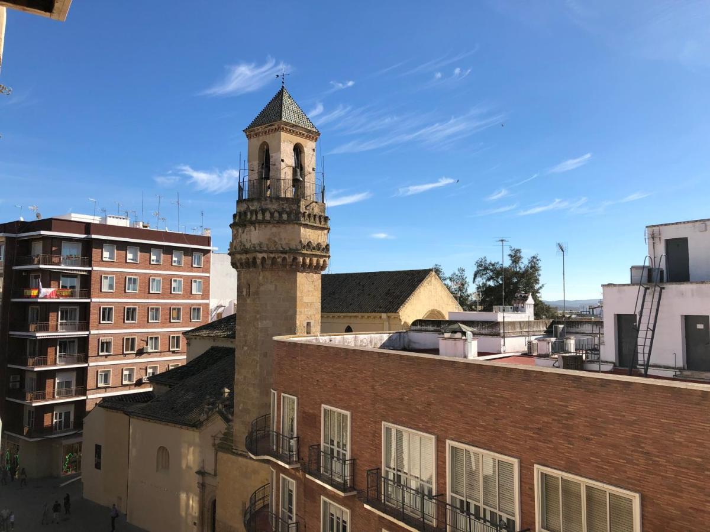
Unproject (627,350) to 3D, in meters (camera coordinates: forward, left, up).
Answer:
(17.36, -9.48, -2.96)

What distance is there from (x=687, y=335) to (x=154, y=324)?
44958 mm

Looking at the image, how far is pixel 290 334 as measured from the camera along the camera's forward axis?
2497cm

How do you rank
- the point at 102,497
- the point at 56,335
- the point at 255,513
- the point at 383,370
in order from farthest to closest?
1. the point at 56,335
2. the point at 102,497
3. the point at 255,513
4. the point at 383,370

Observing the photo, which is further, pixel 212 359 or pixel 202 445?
pixel 212 359

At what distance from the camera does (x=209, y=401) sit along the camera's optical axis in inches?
1104

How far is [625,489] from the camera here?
9.31m

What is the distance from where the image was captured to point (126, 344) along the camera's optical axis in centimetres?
4675

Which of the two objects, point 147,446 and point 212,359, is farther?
point 212,359

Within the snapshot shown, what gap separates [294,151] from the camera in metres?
26.5

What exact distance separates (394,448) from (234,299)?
52841 mm

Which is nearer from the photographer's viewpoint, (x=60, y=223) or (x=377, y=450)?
(x=377, y=450)

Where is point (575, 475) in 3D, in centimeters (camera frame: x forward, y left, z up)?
(1007, -446, -424)

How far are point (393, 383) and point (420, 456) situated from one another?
6.75ft

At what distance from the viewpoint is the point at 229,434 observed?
26328 millimetres

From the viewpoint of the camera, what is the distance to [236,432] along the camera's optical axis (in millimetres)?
25234

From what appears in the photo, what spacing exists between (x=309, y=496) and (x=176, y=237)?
38.5 metres

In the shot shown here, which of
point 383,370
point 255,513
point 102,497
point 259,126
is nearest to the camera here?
point 383,370

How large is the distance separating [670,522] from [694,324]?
353 inches

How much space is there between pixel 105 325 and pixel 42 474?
13247mm

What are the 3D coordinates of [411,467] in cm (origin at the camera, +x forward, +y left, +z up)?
(1381, -156, -560)

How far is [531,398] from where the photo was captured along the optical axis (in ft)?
35.7

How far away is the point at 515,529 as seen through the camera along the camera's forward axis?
36.3 feet
